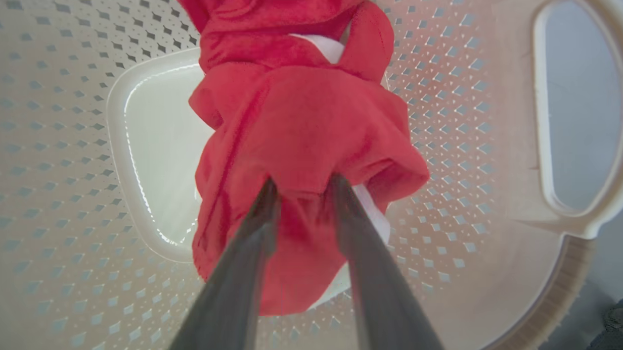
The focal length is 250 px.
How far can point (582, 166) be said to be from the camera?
28.2 cm

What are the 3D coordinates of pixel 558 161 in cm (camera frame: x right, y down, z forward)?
(28.9, -1.5, 28.0)

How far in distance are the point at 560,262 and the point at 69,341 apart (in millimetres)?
267

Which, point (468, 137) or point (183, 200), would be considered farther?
point (183, 200)

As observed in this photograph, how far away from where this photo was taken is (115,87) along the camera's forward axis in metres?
0.197

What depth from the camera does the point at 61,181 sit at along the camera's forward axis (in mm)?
161

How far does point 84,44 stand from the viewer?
151mm

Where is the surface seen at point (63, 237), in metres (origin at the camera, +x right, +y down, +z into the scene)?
(-0.162, 0.041, 0.157)

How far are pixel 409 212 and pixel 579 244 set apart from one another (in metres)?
0.118

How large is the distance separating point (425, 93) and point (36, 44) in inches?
10.03

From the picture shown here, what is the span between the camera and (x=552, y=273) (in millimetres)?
121

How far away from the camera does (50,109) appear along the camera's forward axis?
151 mm

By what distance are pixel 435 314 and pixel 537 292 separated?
0.054 m

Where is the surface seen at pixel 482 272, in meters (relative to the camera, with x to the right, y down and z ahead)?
(0.104, 0.060, 0.150)

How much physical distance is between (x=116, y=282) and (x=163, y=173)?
102 millimetres

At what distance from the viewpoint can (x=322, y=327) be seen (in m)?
0.164

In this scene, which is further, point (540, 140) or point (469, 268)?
point (469, 268)

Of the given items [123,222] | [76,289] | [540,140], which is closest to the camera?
[540,140]

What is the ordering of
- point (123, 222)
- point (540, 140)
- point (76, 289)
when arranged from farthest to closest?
point (123, 222)
point (76, 289)
point (540, 140)

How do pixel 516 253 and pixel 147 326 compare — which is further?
pixel 147 326

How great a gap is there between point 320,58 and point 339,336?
0.171 metres

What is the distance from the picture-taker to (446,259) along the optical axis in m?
0.173

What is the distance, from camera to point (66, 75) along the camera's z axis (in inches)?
6.11
